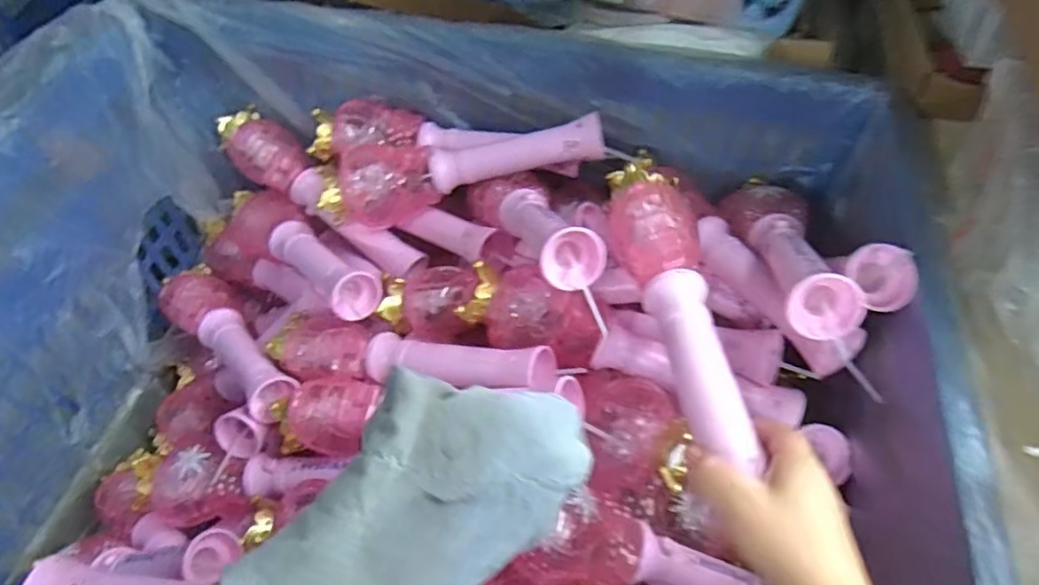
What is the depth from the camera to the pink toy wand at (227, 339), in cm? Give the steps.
Opposite edges: (163, 284), (278, 419)
Actual size parallel to the image plane ≈ 20.5 cm
Size in the image = √((278 - 163)² + (419 - 284)²) = 177 px
Focal length ≈ 640 px
Distance from the camera = focal length · actual size / size in the image = 640 · 20.5 / 177 = 74.1 cm
